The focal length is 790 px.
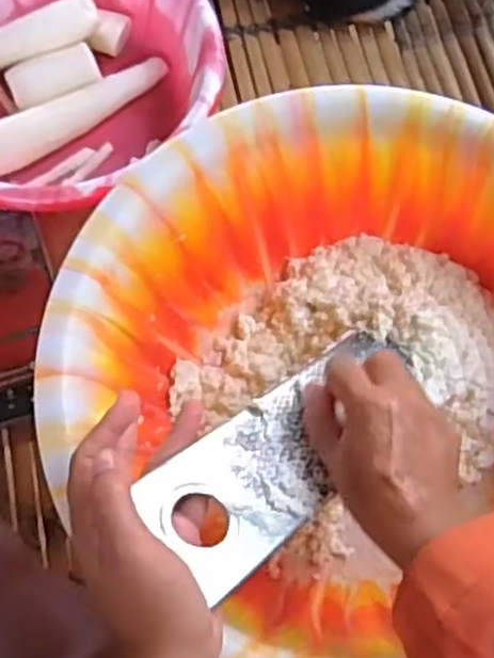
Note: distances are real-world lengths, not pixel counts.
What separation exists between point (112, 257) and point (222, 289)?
12.5 cm

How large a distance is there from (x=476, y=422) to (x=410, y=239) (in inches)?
6.06

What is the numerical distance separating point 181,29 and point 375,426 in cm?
40.5

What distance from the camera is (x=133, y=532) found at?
1.209 ft

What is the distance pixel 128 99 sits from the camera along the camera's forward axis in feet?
2.236

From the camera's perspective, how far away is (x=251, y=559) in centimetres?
41.4

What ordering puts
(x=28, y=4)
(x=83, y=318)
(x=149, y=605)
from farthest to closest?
(x=28, y=4) → (x=83, y=318) → (x=149, y=605)

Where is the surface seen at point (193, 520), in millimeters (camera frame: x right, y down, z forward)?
(-28, 104, 431)

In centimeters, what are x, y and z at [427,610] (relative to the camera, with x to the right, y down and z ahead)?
(8.9, 13.8, 38.3)

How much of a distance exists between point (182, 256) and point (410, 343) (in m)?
0.174

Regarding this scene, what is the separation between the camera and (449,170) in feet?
1.816

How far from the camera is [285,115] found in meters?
0.531

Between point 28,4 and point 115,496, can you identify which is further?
point 28,4

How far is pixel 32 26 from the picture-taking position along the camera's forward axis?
65.9cm

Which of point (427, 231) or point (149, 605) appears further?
point (427, 231)

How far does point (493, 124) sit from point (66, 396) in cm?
33.1

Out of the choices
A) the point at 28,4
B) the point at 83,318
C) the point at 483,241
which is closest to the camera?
the point at 83,318

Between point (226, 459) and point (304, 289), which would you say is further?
point (304, 289)

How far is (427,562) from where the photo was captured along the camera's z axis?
389 mm

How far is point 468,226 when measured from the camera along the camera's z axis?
578 mm

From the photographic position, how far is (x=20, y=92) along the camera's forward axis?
666 mm

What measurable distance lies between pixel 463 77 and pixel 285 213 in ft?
0.796

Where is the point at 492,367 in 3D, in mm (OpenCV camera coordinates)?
(178, 28, 559)
